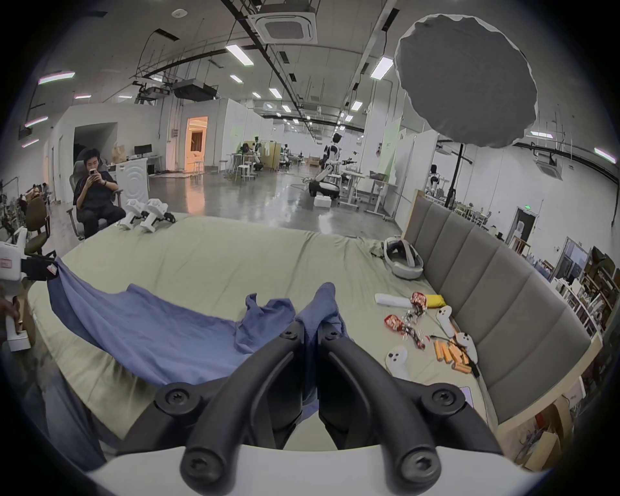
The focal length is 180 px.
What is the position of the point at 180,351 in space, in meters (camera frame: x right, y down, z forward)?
(-0.318, 0.252, 0.331)

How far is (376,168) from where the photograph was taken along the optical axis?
5147 millimetres

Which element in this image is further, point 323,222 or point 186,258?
point 323,222

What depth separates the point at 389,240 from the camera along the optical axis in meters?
0.958

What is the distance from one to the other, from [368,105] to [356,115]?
0.689 metres

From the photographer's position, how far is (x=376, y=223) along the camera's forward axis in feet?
10.498

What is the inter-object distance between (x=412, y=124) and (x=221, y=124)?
701.9 centimetres

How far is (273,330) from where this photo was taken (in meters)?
0.462

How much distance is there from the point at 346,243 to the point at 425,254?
1.442 feet

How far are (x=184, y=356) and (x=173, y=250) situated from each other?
549 millimetres

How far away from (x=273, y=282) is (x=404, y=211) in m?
3.011

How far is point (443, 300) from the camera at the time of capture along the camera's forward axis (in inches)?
23.84

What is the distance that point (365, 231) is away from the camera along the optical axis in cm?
273.4

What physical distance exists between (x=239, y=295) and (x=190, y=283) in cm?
19.0

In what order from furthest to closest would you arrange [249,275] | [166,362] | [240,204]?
[240,204]
[249,275]
[166,362]

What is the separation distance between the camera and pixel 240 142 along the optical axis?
6224 millimetres

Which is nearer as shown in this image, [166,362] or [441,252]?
[166,362]

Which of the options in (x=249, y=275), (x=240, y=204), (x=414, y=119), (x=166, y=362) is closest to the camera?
(x=166, y=362)

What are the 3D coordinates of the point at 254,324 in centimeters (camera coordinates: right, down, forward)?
(-15.4, 20.9, 46.8)

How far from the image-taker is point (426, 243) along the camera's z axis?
821mm

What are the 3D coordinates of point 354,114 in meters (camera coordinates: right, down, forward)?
(1.709, -5.163, 5.739)

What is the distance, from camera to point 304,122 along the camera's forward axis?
600.1cm

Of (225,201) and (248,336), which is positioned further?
(225,201)
